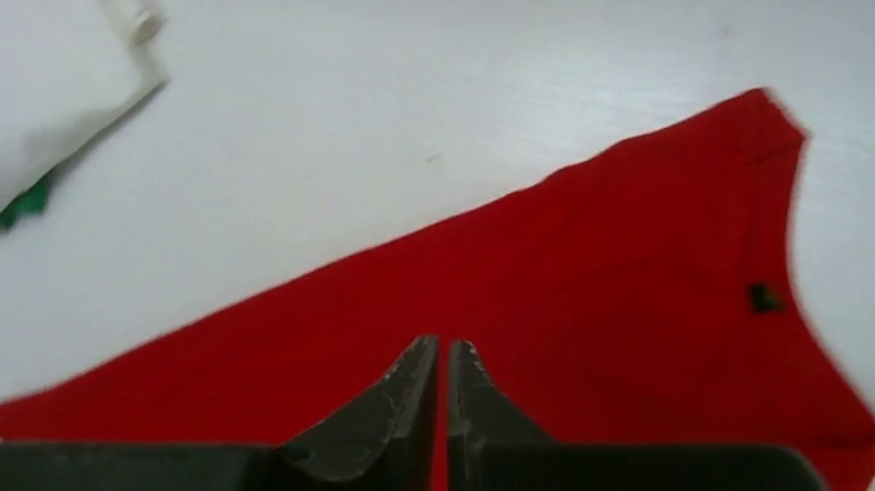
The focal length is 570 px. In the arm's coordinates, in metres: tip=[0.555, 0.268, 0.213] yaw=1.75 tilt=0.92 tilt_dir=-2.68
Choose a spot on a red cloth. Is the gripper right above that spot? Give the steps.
Red cloth: pixel (596, 285)
Going straight down, the gripper lands at: (569, 310)
Gap right in the picture ~ 0.016 m
Gap up in the picture ~ 0.015 m
Picture right, in the arm's axes = (cos(yaw), sin(yaw)) = (cos(1.75), sin(1.75)) = (-0.178, 0.984)
Picture up, in the arm's axes = (-sin(yaw), cos(yaw)) = (-0.984, -0.178)
Move = gap right * picture right + gap up * picture up = 0.016 * (-0.178, 0.984) + 0.015 * (-0.984, -0.178) = (-0.018, 0.013) m
Target = tip + move = (0.555, 0.268) + (-0.018, 0.013) = (0.537, 0.281) m
Length of the move = sqrt((-0.018)**2 + 0.013**2) = 0.022 m
Lined up (within 0.02 m)? 0.022 >= 0.02, so no
